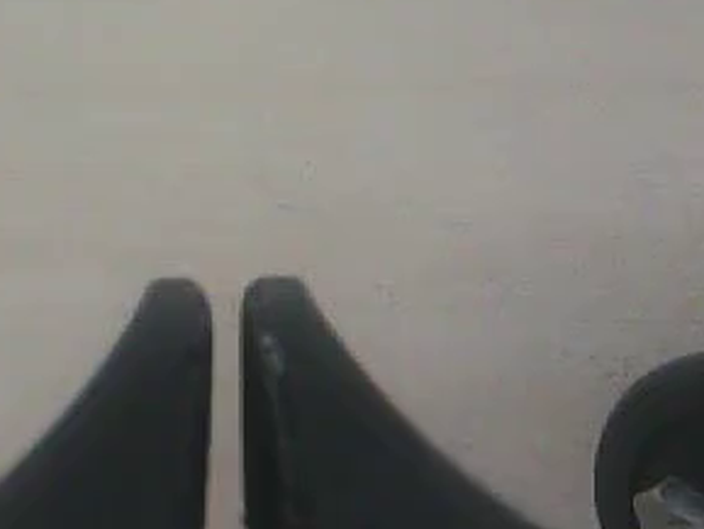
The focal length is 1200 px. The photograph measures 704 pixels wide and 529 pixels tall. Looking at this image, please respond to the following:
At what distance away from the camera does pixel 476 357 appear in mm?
363

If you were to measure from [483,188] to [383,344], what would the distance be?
8.9 cm

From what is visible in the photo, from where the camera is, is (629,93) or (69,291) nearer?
(69,291)

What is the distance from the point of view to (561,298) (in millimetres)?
386

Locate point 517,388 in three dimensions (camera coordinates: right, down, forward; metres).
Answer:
(0.046, 0.034, 0.355)

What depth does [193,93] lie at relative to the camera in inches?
18.16

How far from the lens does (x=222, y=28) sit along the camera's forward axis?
50.3 cm

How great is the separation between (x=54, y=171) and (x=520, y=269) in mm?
163

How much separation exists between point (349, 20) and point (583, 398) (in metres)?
0.22

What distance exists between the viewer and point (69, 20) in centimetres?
50.1

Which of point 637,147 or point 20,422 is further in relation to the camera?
point 637,147

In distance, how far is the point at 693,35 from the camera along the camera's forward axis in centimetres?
52.1

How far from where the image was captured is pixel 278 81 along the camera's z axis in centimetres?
47.3

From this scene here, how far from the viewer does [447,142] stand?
448mm

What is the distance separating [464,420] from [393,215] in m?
0.09

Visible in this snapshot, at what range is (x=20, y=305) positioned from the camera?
0.36m

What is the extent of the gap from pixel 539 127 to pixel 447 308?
0.11 meters

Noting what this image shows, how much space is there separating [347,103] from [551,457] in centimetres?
17.7

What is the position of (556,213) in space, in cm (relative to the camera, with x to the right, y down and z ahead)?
(6.9, -1.8, 41.9)

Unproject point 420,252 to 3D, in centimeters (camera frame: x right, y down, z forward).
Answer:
(2.2, -0.4, 39.8)
